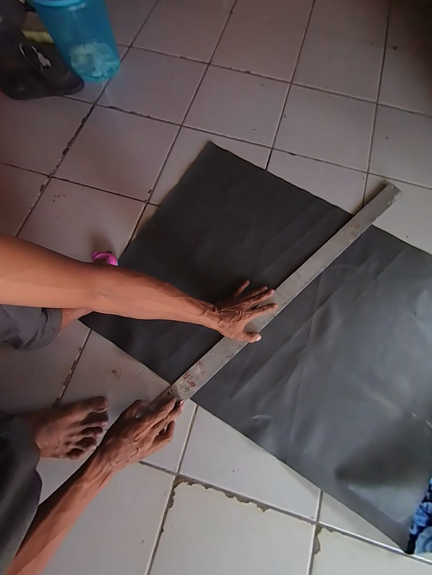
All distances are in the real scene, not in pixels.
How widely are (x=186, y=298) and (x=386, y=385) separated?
19.94 inches

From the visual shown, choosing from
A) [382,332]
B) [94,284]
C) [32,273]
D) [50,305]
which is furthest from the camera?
[382,332]

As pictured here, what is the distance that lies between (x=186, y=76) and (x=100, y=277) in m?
0.82

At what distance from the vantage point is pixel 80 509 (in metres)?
0.34

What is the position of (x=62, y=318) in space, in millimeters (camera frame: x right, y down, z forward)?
(-348, 70, 488)

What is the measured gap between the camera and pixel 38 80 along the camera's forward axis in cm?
66.1

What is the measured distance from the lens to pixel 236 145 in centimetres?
65.6

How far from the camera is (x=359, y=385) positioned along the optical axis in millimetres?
504

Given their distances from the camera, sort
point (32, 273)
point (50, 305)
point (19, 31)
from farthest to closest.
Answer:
point (19, 31), point (50, 305), point (32, 273)

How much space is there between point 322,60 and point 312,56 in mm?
40

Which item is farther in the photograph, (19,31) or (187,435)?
(19,31)

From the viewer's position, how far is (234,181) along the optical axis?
2.068 feet

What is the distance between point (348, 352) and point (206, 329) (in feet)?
1.14

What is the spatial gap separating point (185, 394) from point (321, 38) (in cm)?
125.2

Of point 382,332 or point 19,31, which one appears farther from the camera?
point 19,31

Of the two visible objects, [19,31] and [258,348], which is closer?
[258,348]

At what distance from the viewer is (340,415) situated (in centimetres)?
48.5

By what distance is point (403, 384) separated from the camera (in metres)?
0.50

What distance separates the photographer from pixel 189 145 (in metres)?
0.65

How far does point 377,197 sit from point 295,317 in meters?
0.43

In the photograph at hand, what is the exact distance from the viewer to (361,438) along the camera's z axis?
0.47 meters

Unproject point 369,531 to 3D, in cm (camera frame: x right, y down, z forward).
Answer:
(31.2, 49.6, 43.9)

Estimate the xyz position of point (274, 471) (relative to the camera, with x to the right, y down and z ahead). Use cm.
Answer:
(12.4, 39.0, 45.6)
